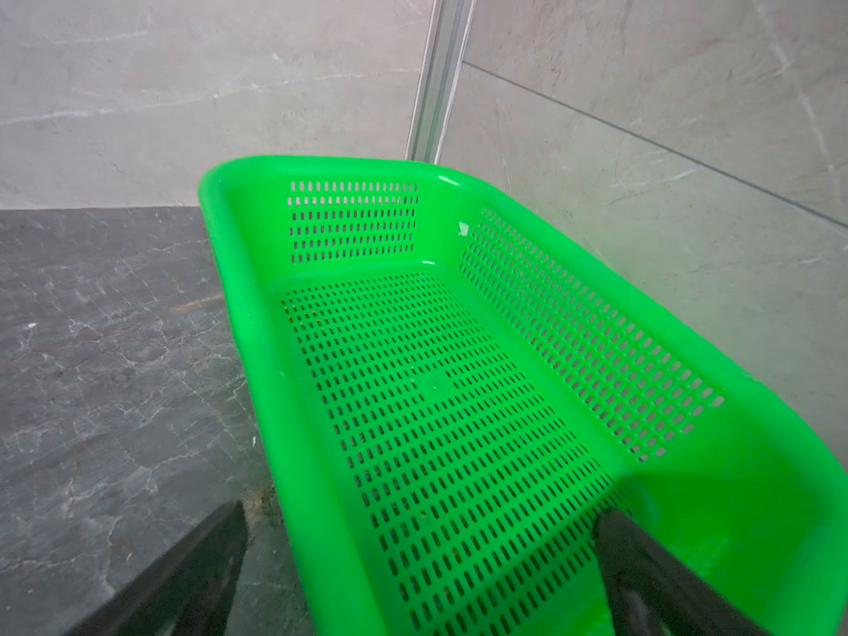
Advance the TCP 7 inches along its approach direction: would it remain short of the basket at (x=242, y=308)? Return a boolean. False
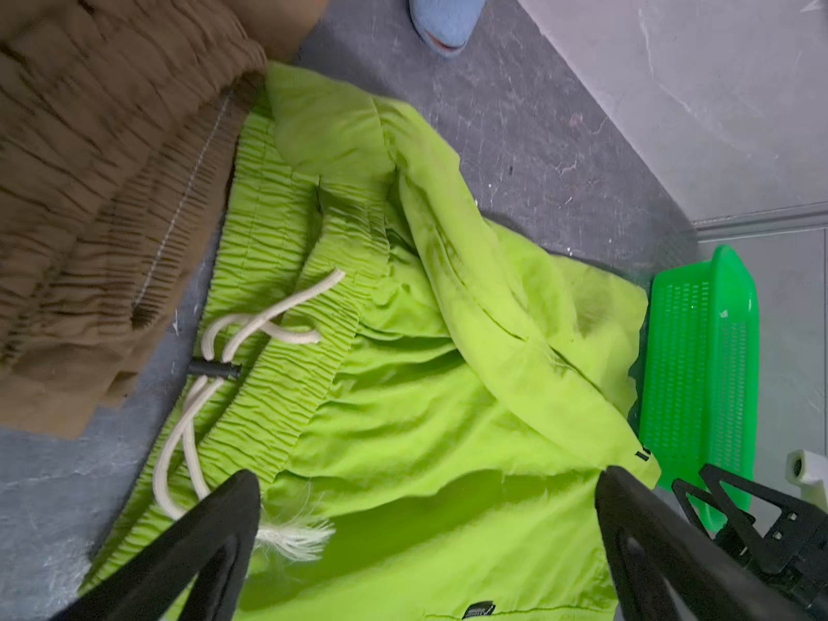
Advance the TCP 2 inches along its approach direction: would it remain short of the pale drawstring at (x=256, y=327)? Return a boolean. True
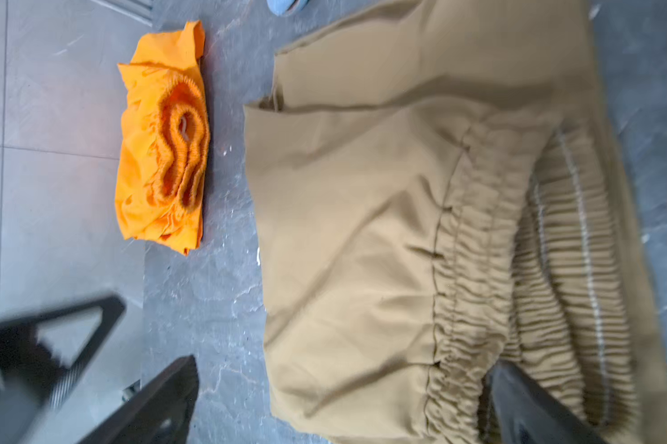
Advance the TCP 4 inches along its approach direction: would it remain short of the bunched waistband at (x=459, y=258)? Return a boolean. False
